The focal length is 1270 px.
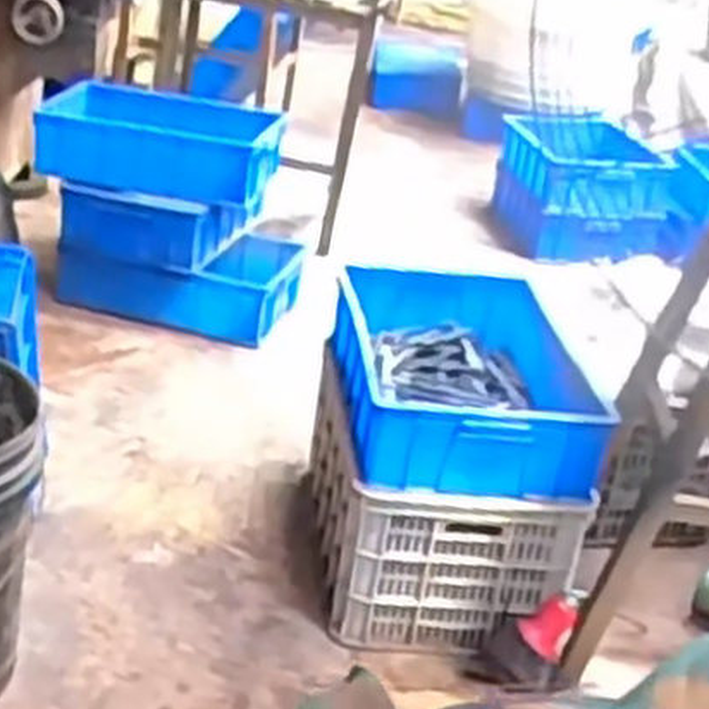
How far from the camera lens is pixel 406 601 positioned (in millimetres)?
2052

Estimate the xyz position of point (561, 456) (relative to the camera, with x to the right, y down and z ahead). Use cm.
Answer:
(31.3, 15.8, 198.5)

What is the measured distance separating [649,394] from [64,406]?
4.137 feet

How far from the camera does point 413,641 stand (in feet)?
6.78

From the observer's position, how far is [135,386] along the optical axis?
9.650 ft

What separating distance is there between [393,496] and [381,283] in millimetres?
583

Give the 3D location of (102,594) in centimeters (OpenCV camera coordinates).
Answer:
(-43.0, 41.0, 212.0)

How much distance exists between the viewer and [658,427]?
237.3cm

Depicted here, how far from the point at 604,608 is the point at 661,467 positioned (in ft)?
1.27

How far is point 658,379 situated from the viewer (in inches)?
88.31

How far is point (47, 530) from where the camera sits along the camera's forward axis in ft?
7.48

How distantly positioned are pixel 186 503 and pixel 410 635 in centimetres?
59.4

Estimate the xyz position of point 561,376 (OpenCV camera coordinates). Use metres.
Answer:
(0.383, 0.042, 2.429)

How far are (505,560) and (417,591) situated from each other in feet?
0.48

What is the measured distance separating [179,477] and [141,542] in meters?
0.29

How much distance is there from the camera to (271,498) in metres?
2.47

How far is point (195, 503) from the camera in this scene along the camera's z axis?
8.071ft

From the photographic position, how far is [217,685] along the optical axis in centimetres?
193.1
